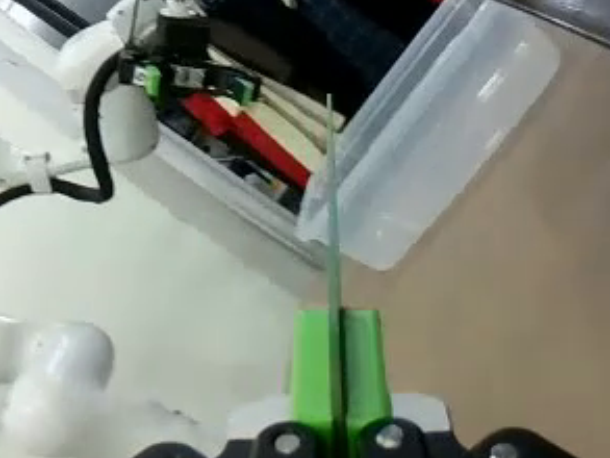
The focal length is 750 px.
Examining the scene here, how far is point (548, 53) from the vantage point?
67.6 cm

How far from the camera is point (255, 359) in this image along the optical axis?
2.148m

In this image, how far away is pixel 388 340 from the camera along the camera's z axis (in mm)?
671

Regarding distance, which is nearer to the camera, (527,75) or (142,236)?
(527,75)

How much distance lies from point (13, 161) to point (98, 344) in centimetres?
28.4

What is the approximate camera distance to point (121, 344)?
7.102ft

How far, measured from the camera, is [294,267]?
2205 millimetres

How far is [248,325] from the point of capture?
211.6 cm

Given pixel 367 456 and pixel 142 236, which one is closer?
pixel 367 456

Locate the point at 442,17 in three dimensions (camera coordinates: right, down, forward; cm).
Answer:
(15.7, -24.0, 82.4)

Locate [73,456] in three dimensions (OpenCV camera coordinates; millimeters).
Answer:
(-301, 303, 927)

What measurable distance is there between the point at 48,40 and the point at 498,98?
78.26 inches

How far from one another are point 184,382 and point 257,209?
57.6cm

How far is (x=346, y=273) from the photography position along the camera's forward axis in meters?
0.950

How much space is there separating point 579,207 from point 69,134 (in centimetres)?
167.7

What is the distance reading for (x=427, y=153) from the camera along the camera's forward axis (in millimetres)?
704

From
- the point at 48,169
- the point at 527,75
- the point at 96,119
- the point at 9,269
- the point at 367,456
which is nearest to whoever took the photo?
the point at 367,456

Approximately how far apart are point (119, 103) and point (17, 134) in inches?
48.17

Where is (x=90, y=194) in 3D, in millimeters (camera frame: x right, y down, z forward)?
(-268, -40, 915)

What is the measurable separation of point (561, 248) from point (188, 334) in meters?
1.746

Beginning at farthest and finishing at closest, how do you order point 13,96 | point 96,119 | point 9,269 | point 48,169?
point 9,269 > point 13,96 > point 48,169 > point 96,119

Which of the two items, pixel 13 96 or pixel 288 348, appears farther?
pixel 288 348

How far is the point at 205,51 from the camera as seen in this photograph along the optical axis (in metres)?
0.785
